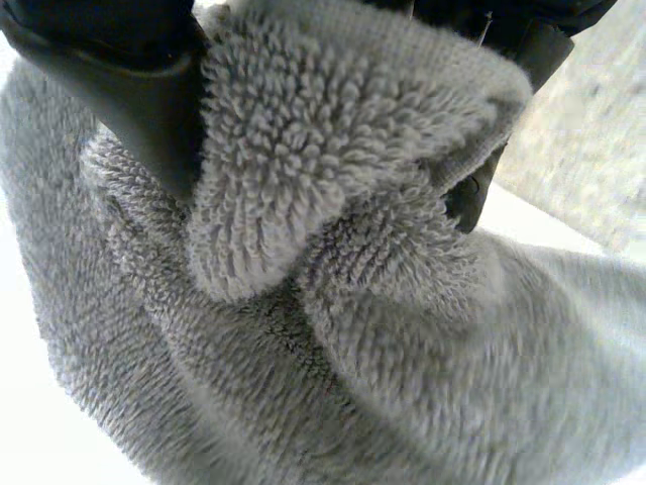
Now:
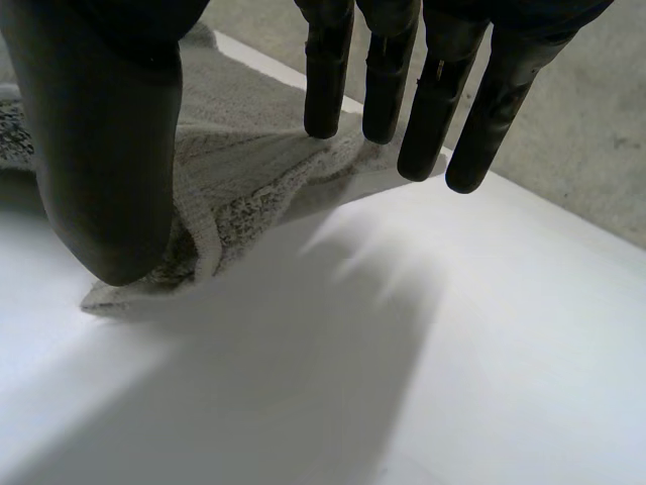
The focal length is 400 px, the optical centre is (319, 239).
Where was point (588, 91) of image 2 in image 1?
out of view
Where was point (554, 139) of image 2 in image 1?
out of view
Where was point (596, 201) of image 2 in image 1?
out of view
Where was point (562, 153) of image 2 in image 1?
out of view
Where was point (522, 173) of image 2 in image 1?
out of view
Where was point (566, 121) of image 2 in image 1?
out of view
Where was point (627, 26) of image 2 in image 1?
out of view
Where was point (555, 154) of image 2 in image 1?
out of view
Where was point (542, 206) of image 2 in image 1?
out of view
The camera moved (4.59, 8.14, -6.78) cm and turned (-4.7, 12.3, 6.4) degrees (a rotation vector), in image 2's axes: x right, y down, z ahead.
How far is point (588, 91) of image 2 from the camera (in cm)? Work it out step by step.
Same point in image 1: out of view, so can't triangulate
Estimated depth: about 50.8 cm
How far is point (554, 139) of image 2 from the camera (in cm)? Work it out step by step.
Same point in image 1: out of view, so can't triangulate
Estimated depth: about 54.2 cm
